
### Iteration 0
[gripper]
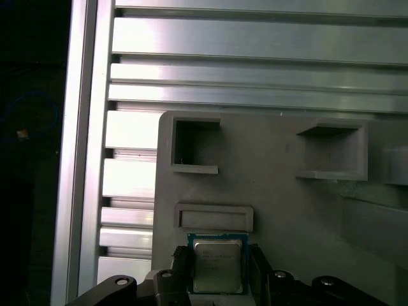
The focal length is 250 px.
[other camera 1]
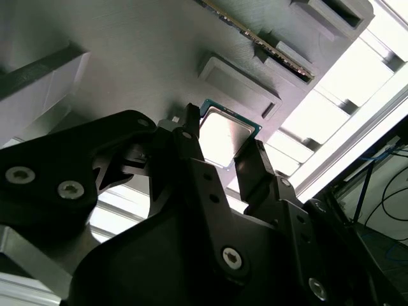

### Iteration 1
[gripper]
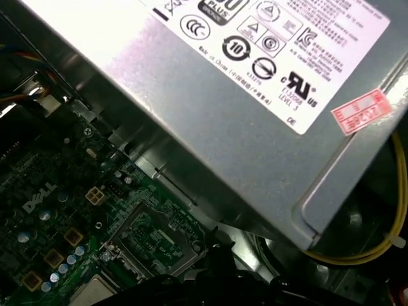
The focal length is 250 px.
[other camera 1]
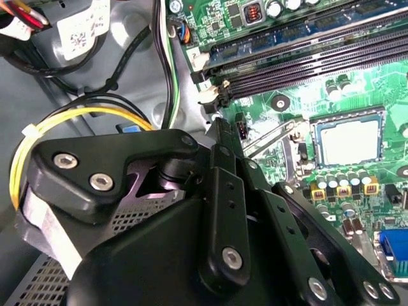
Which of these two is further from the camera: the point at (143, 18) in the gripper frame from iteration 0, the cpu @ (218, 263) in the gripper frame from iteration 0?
the point at (143, 18) in the gripper frame from iteration 0

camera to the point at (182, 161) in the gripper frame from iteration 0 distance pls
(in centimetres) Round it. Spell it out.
eighteen centimetres

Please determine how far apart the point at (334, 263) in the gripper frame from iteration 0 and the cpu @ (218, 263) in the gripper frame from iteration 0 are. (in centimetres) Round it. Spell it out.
eleven centimetres

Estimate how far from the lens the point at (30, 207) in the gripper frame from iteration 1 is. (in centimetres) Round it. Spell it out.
eighteen centimetres

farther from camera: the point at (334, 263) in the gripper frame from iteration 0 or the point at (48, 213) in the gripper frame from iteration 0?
the point at (48, 213) in the gripper frame from iteration 0

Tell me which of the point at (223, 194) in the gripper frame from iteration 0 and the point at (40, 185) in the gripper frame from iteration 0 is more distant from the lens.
the point at (40, 185) in the gripper frame from iteration 0

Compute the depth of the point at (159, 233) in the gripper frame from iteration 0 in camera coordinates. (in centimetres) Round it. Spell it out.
twenty centimetres

